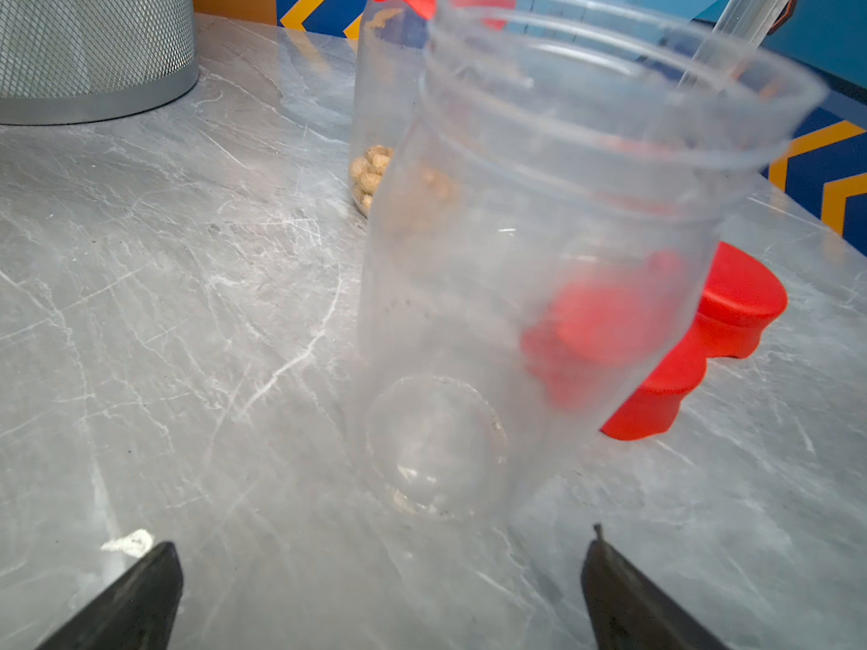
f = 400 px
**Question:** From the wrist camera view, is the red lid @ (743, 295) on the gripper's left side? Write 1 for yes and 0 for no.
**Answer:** 0

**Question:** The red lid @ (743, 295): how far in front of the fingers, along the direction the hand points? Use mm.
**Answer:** 129

